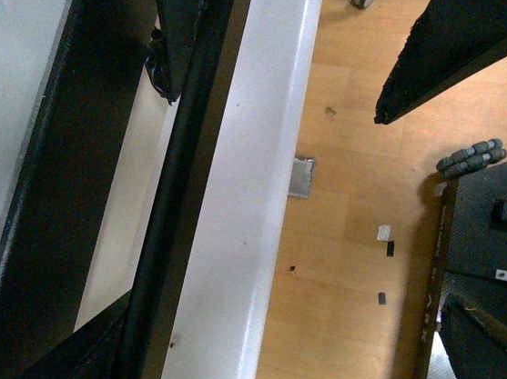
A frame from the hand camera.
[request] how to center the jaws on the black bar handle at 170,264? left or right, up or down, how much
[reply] Needs 0.028 metres to the left and 0.020 metres up to point at the black bar handle at 170,264.
